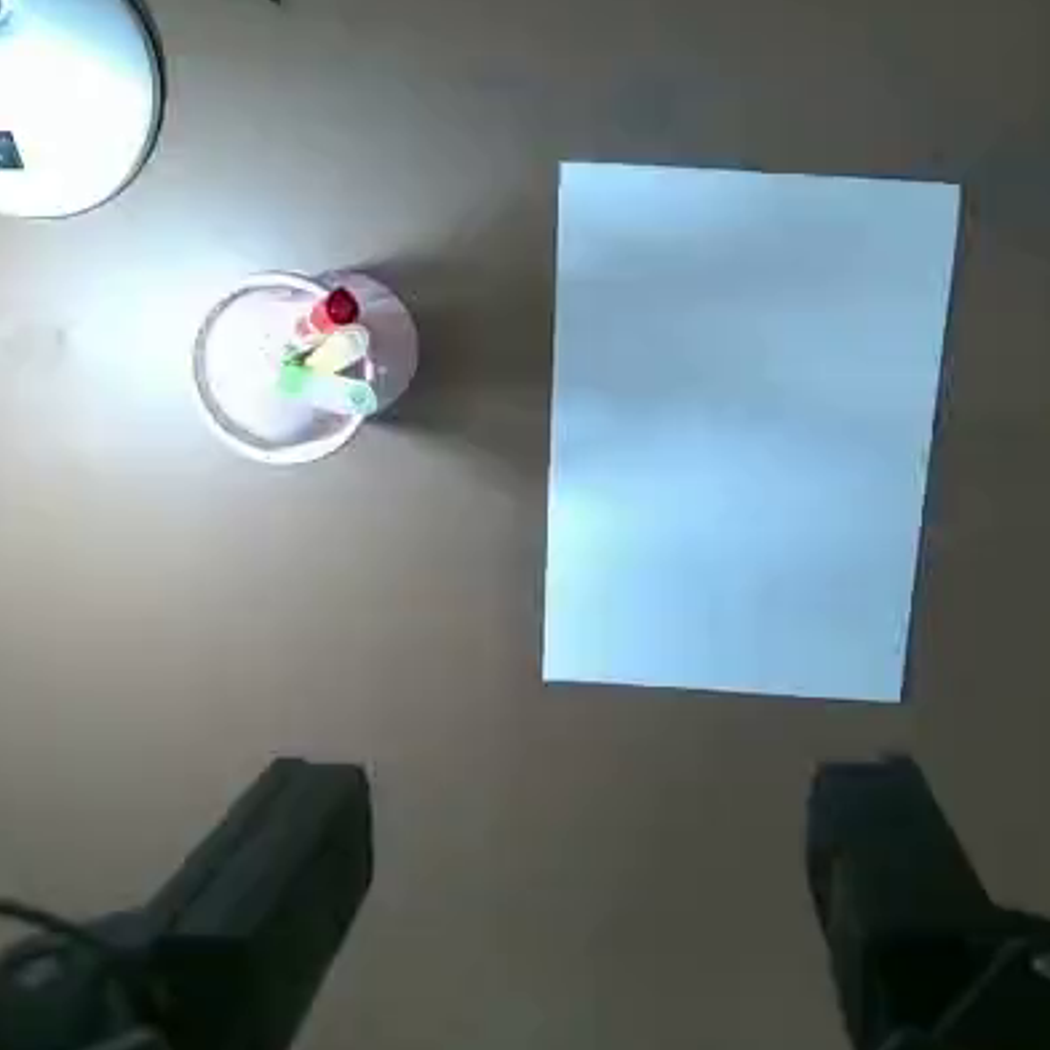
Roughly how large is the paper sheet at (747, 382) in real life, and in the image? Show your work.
Real size ≈ 29.5 cm
Opposite edges: (727, 691), (761, 174)
Size in the image = sqrt((761 - 727)^2 + (691 - 174)^2) = 518 px
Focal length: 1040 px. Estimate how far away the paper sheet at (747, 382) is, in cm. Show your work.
Distance from the camera = focal length * real size / size in the image = 1040 * 29.5 / 518 = 59.2 cm
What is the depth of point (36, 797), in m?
0.636
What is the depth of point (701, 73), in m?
0.535
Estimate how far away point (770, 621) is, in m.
0.600
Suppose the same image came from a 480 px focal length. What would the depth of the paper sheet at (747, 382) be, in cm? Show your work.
Distance from the camera = focal length * real size / size in the image = 480 * 29.5 / 518 = 27.3 cm
